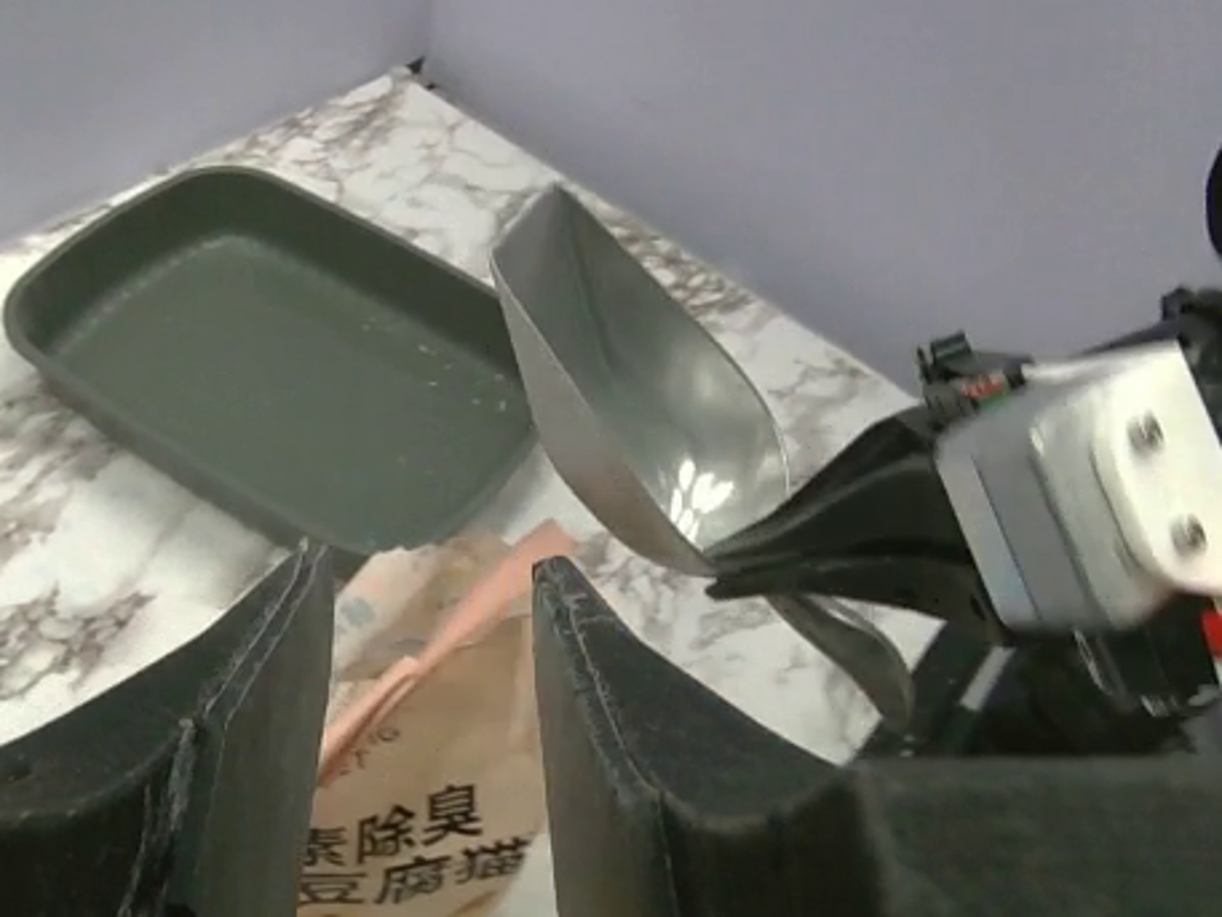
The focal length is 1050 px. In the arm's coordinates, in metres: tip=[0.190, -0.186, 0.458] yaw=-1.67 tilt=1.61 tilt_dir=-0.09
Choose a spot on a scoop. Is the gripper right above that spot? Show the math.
Scoop: at (656, 426)
Where the gripper would land: below the image
Gap right in the image ≈ 0.090 m
Gap up in the image ≈ 0.166 m
Image right, in the arm's axes = (cos(yaw), sin(yaw)) = (cos(-1.67), sin(-1.67)) = (-0.099, -0.995)
Image up, in the arm's axes = (-sin(yaw), cos(yaw)) = (0.995, -0.099)
Move = gap right × image right + gap up × image up = 0.090 × (-0.099, -0.995) + 0.166 × (0.995, -0.099) = (0.156, -0.106) m
Target = tip + move = (0.190, -0.186) + (0.156, -0.106) = (0.346, -0.292) m
Distance to move = √(0.156² + (-0.106)²) = 0.189 m
Lined up (within 0.02 m)? 0.189 ≥ 0.02, so no
